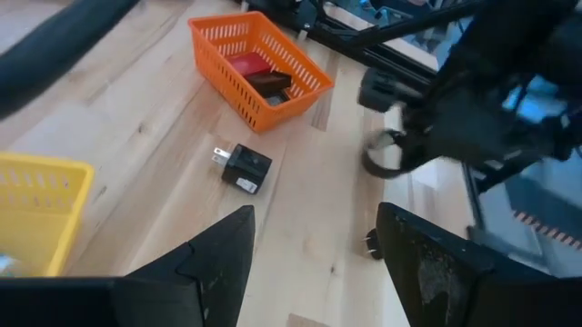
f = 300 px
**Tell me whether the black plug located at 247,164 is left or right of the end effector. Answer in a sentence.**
For the black plug located at 247,164, it's left.

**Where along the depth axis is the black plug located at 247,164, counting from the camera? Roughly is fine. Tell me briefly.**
28 centimeters or so.

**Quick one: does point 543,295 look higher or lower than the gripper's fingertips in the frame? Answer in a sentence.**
In the frame, point 543,295 appears lower than the gripper's fingertips.

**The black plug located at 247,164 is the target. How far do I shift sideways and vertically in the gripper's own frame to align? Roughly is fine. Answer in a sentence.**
To line the gripper up with the black plug located at 247,164 in its own frame, it should move 5 centimeters to the left and 4 centimeters down.

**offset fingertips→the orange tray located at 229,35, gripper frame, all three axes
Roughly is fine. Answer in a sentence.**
It needs 9 centimeters to the left, 9 centimeters up and 32 centimeters forward.

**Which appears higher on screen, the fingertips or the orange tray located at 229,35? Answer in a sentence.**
The orange tray located at 229,35 is higher in the 2D image.

